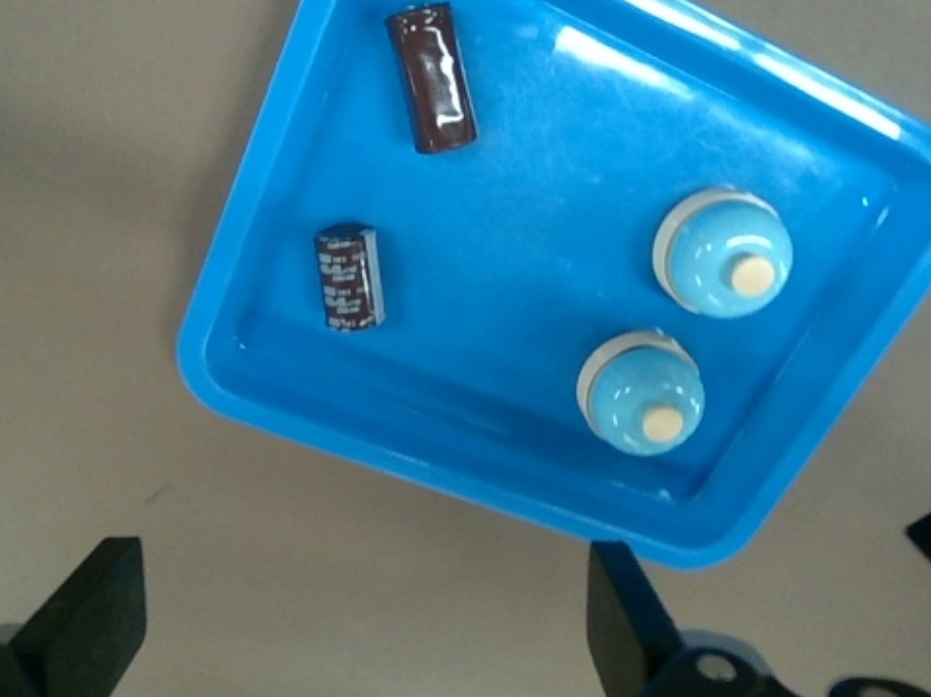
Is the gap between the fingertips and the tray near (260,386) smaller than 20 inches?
Yes
